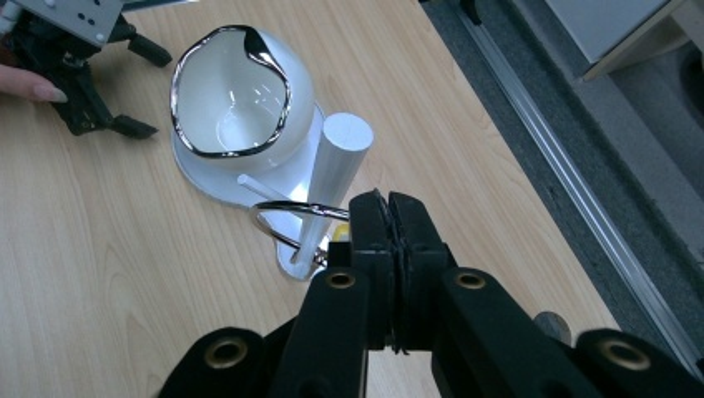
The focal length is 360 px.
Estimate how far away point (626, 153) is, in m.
1.29
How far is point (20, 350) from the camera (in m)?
0.31
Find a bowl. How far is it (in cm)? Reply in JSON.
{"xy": [243, 98], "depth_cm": 38.3}
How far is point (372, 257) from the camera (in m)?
0.08
